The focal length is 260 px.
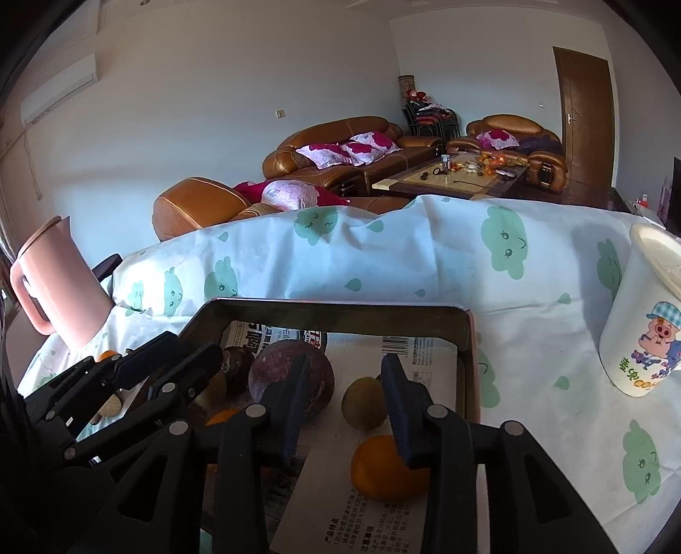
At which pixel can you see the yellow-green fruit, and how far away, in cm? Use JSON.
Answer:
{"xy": [362, 401], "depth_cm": 13.1}

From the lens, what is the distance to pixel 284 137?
240.6 cm

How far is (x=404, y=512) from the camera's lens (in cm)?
9.3

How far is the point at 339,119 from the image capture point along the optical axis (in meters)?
2.780

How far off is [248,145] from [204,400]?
2663 mm

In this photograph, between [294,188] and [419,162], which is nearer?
[294,188]

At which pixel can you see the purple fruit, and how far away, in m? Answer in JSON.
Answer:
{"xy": [277, 371], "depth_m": 0.129}

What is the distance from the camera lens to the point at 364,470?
0.318ft

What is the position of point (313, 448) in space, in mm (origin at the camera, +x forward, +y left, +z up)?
(134, 18, -91)

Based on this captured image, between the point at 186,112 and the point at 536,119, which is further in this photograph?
the point at 536,119

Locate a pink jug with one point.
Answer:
[60,281]

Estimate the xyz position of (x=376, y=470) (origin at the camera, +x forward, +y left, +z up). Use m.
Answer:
(0.095, -0.014, -0.077)

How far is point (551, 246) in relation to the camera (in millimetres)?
170

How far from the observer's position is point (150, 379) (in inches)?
5.45

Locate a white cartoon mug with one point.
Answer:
(643, 315)

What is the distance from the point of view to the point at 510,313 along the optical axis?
18.0cm

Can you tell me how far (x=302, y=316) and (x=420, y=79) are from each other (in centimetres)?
470.9

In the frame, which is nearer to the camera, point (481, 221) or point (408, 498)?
point (408, 498)

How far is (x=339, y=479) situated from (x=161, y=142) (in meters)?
2.536

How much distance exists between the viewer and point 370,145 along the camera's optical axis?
8.031ft

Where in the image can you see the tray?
[468, 341]

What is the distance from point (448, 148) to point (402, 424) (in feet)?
11.690
